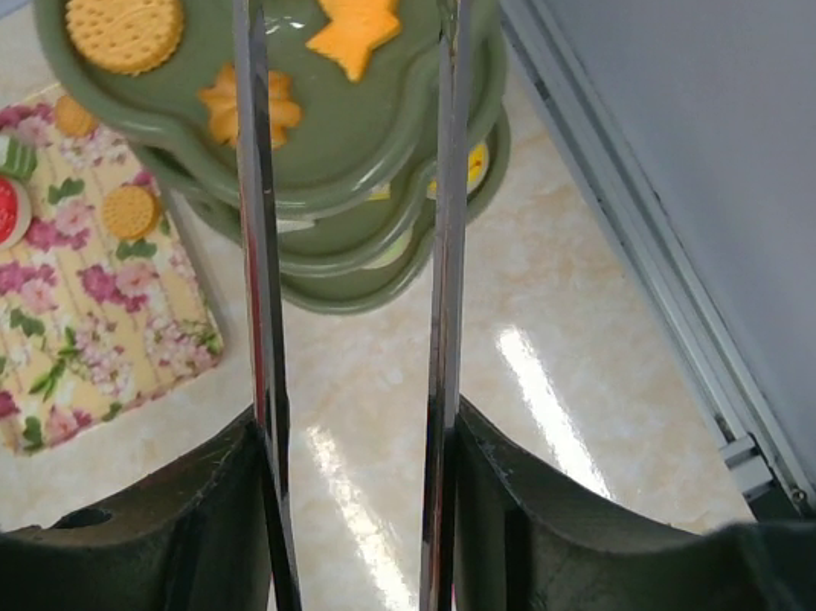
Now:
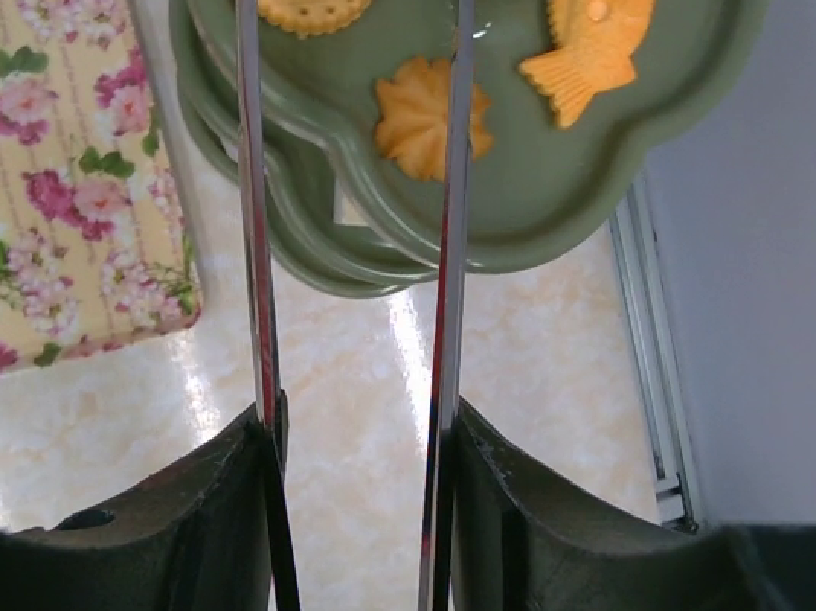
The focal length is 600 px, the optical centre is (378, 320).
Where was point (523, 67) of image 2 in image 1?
[309, 44]
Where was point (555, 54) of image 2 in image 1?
[329, 26]
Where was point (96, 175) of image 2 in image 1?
[129, 260]
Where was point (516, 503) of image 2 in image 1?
on the gripper
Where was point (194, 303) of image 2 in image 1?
[218, 346]
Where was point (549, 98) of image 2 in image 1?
[336, 61]
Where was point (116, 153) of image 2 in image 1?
[141, 239]
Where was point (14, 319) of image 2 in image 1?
[86, 388]
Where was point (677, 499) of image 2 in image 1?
[759, 461]
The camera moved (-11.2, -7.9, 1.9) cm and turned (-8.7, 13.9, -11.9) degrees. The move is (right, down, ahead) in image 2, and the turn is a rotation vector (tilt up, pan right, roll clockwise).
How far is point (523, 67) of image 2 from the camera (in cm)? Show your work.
Match in image 1: (309, 44)
Lens distortion: small
Without the rotation = (309, 44) rotated by (8.7, -13.9, 11.9) degrees = (221, -120)
Disparity in x = 221 − 523 = -302 px
Pixels from centre = 221 − 378 = -157 px
Depth = (focal length × move right − pixels from centre × move ahead) ÷ disparity = (600 × (-11.2) − (-157) × 1.9) ÷ (-302) = (-6720 − (-298.3)) ÷ (-302) = -6421.7 ÷ (-302) = 21.3 cm
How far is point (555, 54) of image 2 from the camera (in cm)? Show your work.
Match in image 1: (329, 26)
Lens distortion: small
Without the rotation = (329, 26) rotated by (8.7, -13.9, 11.9) degrees = (248, -133)
Disparity in x = 248 − 555 = -307 px
Pixels from centre = 248 − 378 = -130 px
Depth = (focal length × move right − pixels from centre × move ahead) ÷ disparity = (600 × (-11.2) − (-130) × 1.9) ÷ (-307) = (-6720 − (-247)) ÷ (-307) = -6473 ÷ (-307) = 21.1 cm
